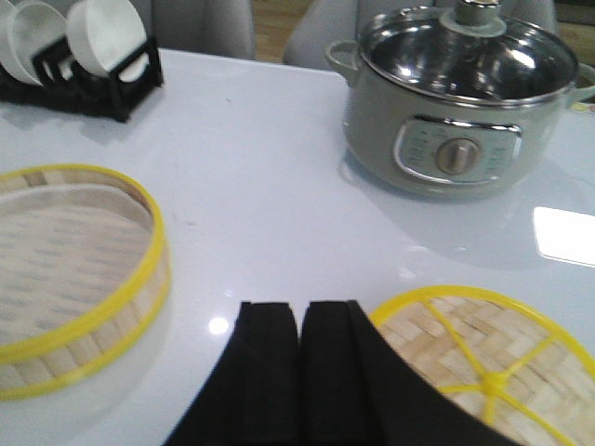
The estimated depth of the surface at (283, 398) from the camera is 81 mm.
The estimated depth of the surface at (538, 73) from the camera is 497 mm.
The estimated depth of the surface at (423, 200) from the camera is 543 mm.
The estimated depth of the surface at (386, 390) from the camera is 79 mm.
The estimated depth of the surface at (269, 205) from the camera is 524 mm.
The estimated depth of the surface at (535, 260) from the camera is 483 mm.
